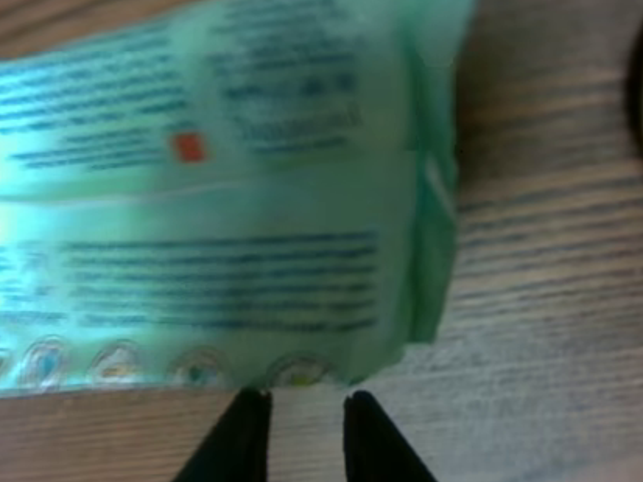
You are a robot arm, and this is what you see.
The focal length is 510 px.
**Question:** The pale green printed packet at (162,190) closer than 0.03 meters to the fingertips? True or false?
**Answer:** false

